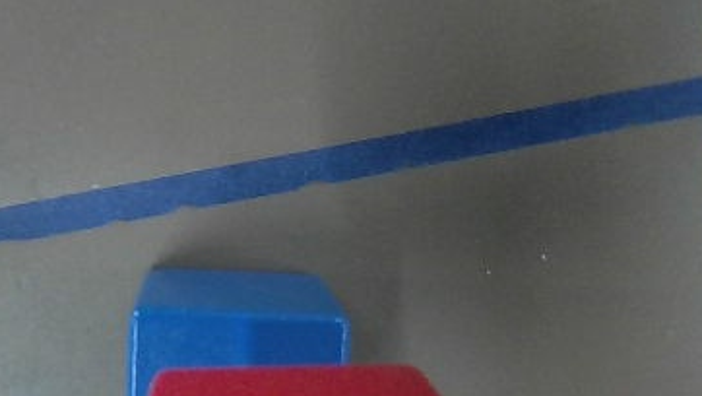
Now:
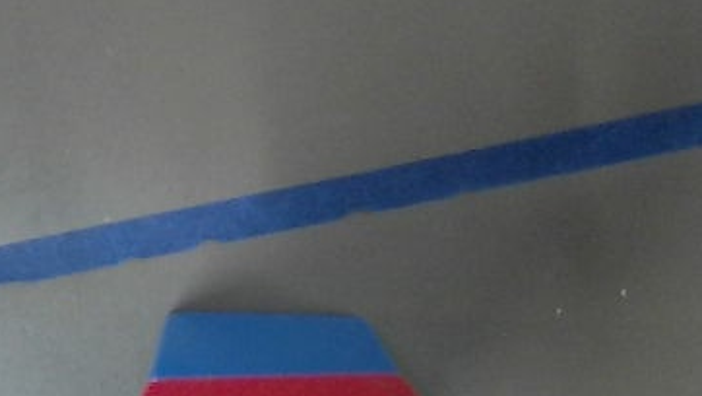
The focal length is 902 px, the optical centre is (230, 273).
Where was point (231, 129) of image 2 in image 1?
[205, 108]
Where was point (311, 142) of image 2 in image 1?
[274, 122]
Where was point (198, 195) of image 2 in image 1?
[175, 166]
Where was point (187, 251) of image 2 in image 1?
[164, 215]
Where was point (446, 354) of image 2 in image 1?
[390, 310]
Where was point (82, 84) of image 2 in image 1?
[75, 67]
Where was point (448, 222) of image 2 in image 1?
[392, 193]
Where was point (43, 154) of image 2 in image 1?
[40, 127]
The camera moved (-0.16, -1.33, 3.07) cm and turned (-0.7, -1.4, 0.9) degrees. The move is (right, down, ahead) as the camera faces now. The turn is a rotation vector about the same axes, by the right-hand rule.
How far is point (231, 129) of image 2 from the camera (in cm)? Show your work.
Match in image 1: (205, 108)
Lens distortion: small
Corrected for the turn = (205, 108) rotated by (0.7, 1.4, -0.9) degrees = (224, 97)
Shift in y = 97 - 129 = -32 px
Pixels from centre = 97 - 273 = -176 px
Depth = (focal length * move down - pixels from centre * move ahead) / shift = (902 * (-1.33) - (-176) * 3.07) / (-32) = (-1199.66 - (-540.32)) / (-32) = -659.34 / (-32) = 20.6 cm
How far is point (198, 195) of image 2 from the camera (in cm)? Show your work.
Match in image 1: (175, 166)
Lens distortion: small
Corrected for the turn = (175, 166) rotated by (0.7, 1.4, -0.9) degrees = (195, 156)
Shift in y = 156 - 195 = -39 px
Pixels from centre = 156 - 273 = -117 px
Depth = (focal length * move down - pixels from centre * move ahead) / shift = (902 * (-1.33) - (-117) * 3.07) / (-39) = (-1199.66 - (-359.19)) / (-39) = -840.47 / (-39) = 21.6 cm
